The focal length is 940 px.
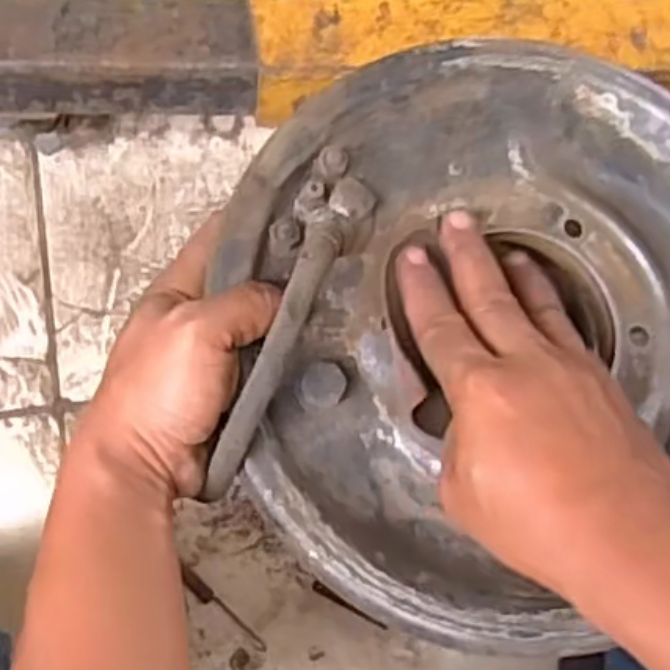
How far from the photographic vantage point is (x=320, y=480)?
0.401 m

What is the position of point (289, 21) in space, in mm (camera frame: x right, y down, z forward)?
(-31, -206, 616)

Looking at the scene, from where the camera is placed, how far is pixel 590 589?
322mm

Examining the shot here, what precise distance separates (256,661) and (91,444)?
1.177ft

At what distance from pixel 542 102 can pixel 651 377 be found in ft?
0.448

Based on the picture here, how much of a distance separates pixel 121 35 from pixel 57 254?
7.83 inches

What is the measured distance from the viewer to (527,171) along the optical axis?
1.455 ft

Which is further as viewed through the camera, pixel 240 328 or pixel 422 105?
pixel 422 105

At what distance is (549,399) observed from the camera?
351 millimetres

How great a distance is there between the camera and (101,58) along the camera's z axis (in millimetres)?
599

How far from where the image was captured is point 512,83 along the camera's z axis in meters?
0.444

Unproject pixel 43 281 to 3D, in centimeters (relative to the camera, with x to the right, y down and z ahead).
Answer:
(-23.1, -4.2, 72.2)

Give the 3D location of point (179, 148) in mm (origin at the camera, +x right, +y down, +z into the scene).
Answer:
(-129, -154, 763)

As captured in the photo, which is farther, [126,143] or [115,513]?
[126,143]

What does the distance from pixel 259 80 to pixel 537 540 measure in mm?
392

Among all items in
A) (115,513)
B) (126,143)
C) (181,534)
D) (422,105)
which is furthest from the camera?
(126,143)

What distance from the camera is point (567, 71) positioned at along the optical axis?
0.446 m

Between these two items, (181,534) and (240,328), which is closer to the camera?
(240,328)

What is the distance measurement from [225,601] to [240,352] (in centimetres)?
34.6

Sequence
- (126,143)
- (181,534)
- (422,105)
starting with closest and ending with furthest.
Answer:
1. (422,105)
2. (181,534)
3. (126,143)

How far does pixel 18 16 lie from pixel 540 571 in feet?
1.588

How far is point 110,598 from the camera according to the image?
1.061 feet

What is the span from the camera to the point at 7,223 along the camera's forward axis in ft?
2.398
